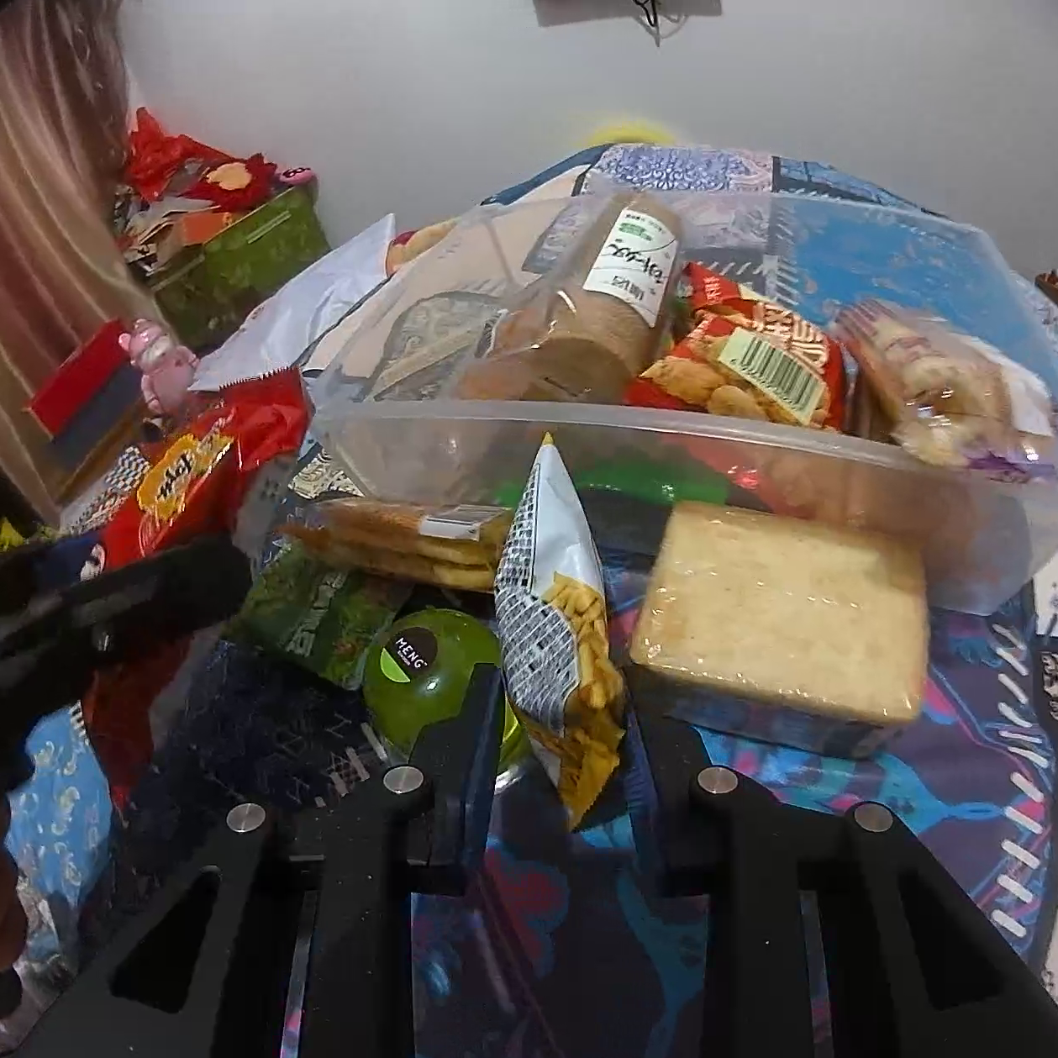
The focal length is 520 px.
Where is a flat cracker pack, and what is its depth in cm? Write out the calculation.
Position in the image: (401, 539)
Endpoints: (394, 577), (399, 502)
Apparent size = sqrt((399 - 394)^2 + (577 - 502)^2) = 75 px
Real size: about 2.5 cm
Distance = focal length * real size / apparent size = 520 * 2.5 / 75 = 17.3 cm
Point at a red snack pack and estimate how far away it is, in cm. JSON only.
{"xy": [762, 354], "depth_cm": 14.1}
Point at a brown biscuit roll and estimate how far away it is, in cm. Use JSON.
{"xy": [594, 328], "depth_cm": 13.4}
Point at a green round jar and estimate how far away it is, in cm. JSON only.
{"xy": [434, 673], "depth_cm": 12.5}
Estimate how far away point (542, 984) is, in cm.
9.5
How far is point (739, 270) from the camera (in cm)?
25.2
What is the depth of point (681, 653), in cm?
11.4
